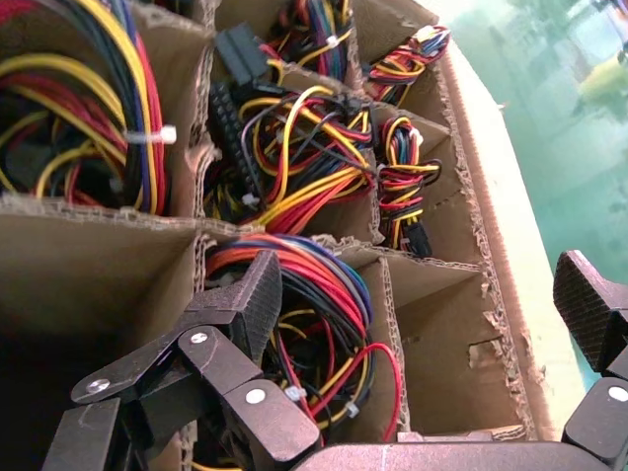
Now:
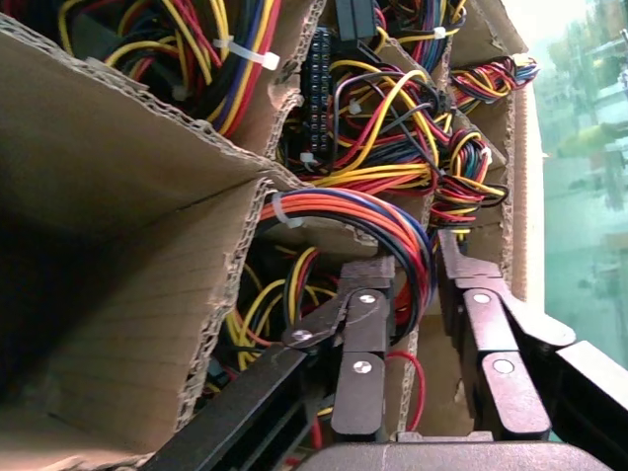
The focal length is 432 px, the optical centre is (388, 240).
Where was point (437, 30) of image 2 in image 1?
[330, 39]
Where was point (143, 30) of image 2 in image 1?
[66, 141]
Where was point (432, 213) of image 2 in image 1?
[381, 207]
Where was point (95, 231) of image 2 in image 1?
[96, 326]
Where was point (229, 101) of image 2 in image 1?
[146, 182]
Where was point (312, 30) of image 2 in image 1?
[206, 88]
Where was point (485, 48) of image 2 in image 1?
[396, 32]
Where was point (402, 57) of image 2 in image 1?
[305, 77]
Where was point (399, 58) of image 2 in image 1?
[303, 79]
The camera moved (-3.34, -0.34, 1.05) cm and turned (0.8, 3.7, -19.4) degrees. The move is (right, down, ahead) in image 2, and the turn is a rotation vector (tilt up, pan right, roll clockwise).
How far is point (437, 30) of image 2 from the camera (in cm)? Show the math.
In image 1: (330, 39)
Lens distortion: small
Corrected for the turn = (330, 39) rotated by (-0.8, -3.7, 19.4) degrees = (372, 33)
Disparity in x = 372 - 437 = -65 px
Pixels from centre = 372 - 388 = -16 px
Depth = (focal length × move right - pixels from centre × move ahead) / disparity = (432 × (-3.34) - (-16) × 1.05) / (-65) = (-1442.88 - (-16.8)) / (-65) = -1426.08 / (-65) = 21.9 cm
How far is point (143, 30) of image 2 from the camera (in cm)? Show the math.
In image 1: (66, 141)
Lens distortion: small
Corrected for the turn = (66, 141) rotated by (-0.8, -3.7, 19.4) degrees = (76, 32)
Disparity in x = 76 - 143 = -67 px
Pixels from centre = 76 - 388 = -312 px
Depth = (focal length × move right - pixels from centre × move ahead) / disparity = (432 × (-3.34) - (-312) × 1.05) / (-67) = (-1442.88 - (-327.6)) / (-67) = -1115.28 / (-67) = 16.6 cm
